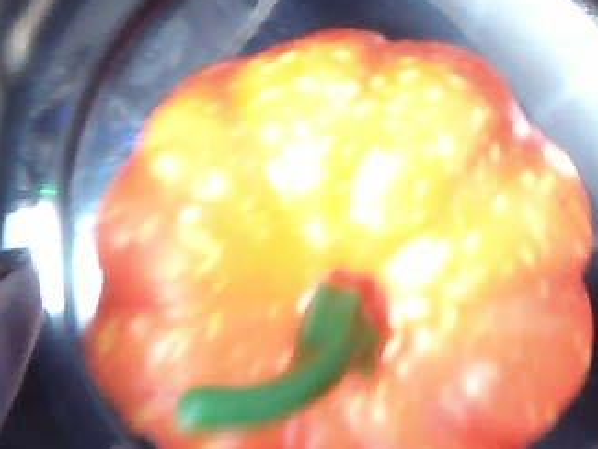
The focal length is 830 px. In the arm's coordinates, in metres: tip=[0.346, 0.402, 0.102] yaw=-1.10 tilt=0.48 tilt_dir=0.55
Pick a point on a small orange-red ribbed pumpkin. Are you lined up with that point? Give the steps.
Small orange-red ribbed pumpkin: pixel (350, 372)
Spot straight below the gripper: (334, 264)
Error right in the image ≈ 0.003 m
Error up in the image ≈ -0.010 m
Image right, in the arm's axes = (cos(yaw), sin(yaw)) = (cos(-1.10), sin(-1.10)) = (0.454, -0.891)
Image up, in the arm's axes = (-sin(yaw), cos(yaw)) = (0.891, 0.454)
Move = error right × image right + error up × image up = 0.003 × (0.454, -0.891) + (-0.010) × (0.891, 0.454) = (-0.008, -0.007) m
Target = tip + move = (0.346, 0.402) + (-0.008, -0.007) = (0.338, 0.395) m
Length of the move = √((-0.008)² + (-0.007)²) = 0.011 m
Lined up (within 0.02 m)? 0.011 < 0.02, so yes
